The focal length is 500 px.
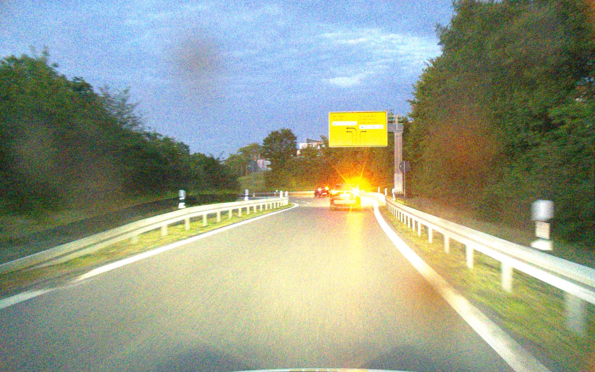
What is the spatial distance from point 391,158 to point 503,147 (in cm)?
4455

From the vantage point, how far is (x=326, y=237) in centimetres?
1405

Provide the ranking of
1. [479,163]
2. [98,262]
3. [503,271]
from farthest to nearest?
1. [479,163]
2. [98,262]
3. [503,271]

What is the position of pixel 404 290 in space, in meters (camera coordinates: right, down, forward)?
(1.44, 1.46, 7.09)

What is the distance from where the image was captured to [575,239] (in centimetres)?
1573

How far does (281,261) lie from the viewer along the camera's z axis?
32.4ft

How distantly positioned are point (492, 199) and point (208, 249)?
15.8m

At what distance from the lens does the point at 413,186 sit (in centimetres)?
5202

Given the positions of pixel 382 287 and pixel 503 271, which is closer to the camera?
pixel 382 287

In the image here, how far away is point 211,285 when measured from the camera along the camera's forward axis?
24.3 feet

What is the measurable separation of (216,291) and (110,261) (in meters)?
3.79

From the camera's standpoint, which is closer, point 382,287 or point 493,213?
point 382,287

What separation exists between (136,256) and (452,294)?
6.41 meters

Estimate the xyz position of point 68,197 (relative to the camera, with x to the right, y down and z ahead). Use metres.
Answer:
(-7.96, 0.46, 17.02)

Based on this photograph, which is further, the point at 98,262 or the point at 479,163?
the point at 479,163

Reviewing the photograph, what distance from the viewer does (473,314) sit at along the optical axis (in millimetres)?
5915

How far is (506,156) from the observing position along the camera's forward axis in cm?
2094

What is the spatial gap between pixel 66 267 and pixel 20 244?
4.94 m

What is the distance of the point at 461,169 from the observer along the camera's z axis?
3013 cm

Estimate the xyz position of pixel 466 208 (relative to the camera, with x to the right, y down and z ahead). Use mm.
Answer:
(9294, 1378, 28267)

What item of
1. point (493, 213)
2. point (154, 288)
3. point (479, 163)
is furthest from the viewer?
point (479, 163)

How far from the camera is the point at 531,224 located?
1962cm

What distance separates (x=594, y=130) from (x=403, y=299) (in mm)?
10145
